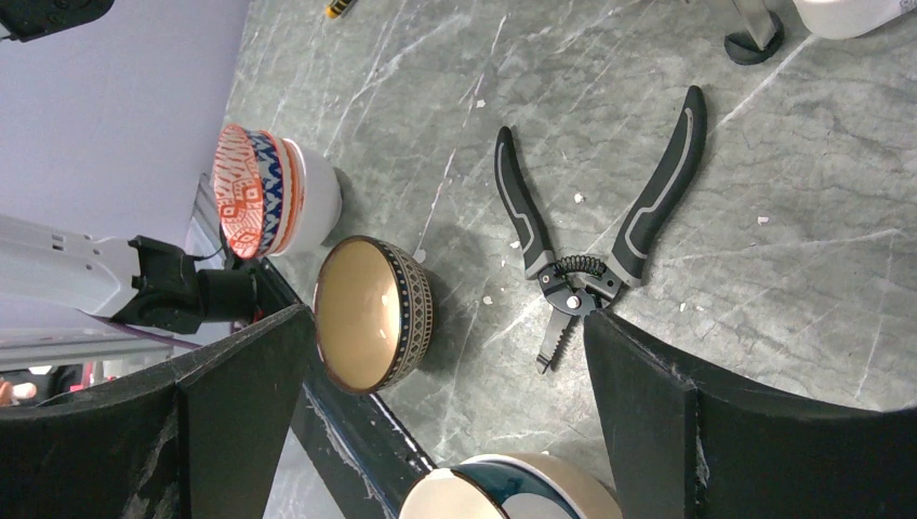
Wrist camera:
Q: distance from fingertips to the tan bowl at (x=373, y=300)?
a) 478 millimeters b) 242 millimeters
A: b)
